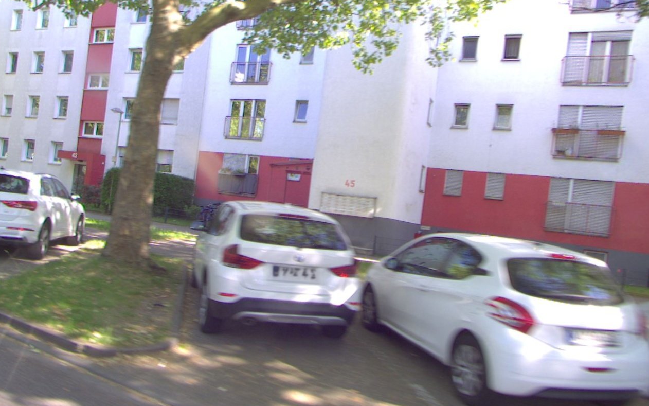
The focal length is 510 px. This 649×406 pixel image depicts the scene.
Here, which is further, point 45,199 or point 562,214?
point 562,214

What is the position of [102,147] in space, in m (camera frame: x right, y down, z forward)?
(-13.09, -3.13, 29.89)

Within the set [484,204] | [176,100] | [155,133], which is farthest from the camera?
[176,100]

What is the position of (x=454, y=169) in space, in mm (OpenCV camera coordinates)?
(5537, -1377, 21676)

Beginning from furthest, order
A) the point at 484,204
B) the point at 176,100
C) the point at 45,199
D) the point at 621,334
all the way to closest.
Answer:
the point at 176,100
the point at 484,204
the point at 45,199
the point at 621,334

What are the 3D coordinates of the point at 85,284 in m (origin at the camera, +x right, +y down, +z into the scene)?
(-3.33, 1.09, 6.98)

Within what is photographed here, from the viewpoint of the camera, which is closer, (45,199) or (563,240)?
(45,199)

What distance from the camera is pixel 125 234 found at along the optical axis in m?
7.89

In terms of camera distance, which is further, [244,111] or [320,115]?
[244,111]

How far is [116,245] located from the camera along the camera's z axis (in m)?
7.90

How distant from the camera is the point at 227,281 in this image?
519 cm

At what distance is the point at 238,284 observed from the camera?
204 inches

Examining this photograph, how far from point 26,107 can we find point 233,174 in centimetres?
1691

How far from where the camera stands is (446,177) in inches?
859

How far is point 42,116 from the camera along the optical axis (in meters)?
32.2

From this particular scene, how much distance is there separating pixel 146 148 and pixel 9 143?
31.3 meters

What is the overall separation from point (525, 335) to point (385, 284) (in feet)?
8.23

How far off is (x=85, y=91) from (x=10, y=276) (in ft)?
87.6

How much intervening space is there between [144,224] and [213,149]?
758 inches

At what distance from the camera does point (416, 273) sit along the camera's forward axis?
241 inches

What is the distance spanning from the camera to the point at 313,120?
967 inches

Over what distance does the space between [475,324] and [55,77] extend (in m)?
34.1

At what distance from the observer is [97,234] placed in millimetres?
14588
